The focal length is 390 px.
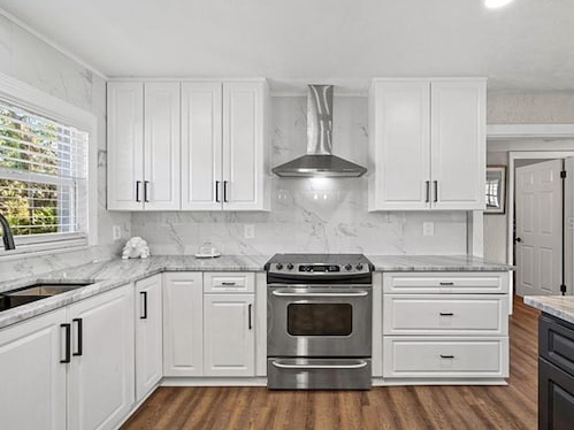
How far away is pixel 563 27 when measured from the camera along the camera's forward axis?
2.45m

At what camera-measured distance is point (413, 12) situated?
2242 mm

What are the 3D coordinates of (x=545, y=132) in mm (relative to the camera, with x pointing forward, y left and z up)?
(3767, -2380, 756)

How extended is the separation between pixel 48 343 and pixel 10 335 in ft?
0.77

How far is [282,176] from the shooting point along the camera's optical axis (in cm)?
347

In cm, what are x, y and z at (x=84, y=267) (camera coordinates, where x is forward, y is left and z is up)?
(273, 145, -38)

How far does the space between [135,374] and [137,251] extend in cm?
118

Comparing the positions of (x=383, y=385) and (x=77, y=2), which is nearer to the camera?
(x=77, y=2)

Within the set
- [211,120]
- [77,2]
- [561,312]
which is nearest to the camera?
[561,312]

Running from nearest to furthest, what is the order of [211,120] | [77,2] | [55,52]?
1. [77,2]
2. [55,52]
3. [211,120]

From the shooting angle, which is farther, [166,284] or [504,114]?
[504,114]

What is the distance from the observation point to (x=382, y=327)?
2.97 meters

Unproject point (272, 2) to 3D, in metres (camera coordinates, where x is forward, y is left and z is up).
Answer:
(2.10, 0.08, 1.12)

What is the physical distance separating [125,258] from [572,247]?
5.57 m

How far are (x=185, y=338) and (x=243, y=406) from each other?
648 mm

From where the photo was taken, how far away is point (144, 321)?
2586mm

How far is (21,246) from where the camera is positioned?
2.23m

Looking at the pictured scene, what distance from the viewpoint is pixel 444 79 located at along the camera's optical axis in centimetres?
329

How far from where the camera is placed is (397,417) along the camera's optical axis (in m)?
2.52

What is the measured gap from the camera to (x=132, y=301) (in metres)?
2.43

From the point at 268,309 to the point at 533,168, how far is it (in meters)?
5.20

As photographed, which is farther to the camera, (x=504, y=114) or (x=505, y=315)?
(x=504, y=114)

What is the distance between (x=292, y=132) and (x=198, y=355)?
212cm
